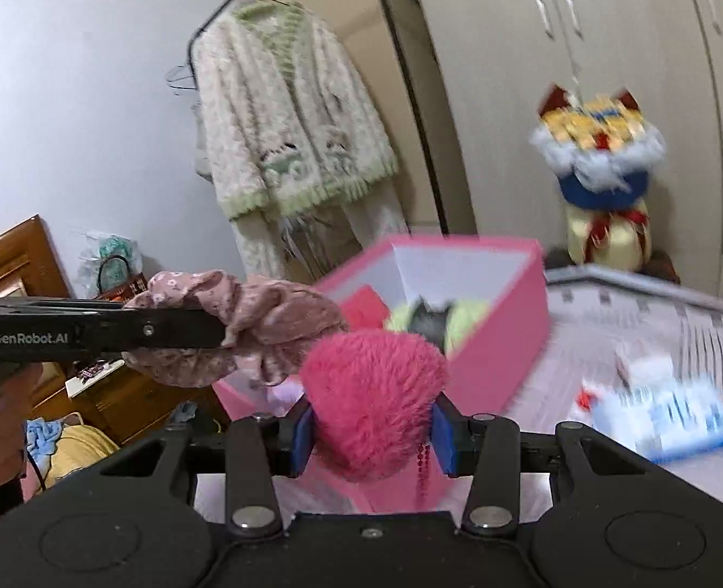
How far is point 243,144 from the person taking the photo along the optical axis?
96.6cm

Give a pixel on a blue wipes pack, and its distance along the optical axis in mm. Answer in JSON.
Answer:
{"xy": [667, 417], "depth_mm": 236}

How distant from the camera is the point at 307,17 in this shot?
1021mm

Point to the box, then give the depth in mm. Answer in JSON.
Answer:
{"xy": [506, 309], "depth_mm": 313}

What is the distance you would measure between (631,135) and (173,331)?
75.7cm

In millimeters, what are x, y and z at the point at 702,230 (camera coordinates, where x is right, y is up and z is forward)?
(829, 166, 708)

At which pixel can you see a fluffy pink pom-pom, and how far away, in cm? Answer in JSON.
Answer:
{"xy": [374, 395], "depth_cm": 12.6}

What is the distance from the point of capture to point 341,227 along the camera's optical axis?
152.9 cm

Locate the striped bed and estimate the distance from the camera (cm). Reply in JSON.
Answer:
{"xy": [700, 325], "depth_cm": 34.5}

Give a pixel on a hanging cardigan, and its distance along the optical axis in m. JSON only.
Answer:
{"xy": [290, 115], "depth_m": 1.028}

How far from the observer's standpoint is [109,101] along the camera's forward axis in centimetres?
118.3

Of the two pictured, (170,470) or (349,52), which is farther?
(349,52)

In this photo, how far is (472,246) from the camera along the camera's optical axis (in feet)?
1.403

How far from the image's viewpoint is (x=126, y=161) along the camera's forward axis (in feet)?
4.217

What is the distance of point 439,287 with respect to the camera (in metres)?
0.491

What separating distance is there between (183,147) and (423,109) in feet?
3.110

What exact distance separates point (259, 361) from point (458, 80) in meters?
0.998

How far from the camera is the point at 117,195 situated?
1.287 meters

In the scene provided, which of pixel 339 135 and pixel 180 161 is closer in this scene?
pixel 339 135

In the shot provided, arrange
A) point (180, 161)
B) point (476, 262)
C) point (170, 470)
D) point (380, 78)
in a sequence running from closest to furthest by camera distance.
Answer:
point (170, 470) < point (476, 262) < point (380, 78) < point (180, 161)

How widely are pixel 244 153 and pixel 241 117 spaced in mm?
103

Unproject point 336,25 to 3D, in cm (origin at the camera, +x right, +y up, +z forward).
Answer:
(-8.9, 92.4, 115.3)

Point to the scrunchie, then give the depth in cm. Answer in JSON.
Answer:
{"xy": [247, 325], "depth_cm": 18.7}
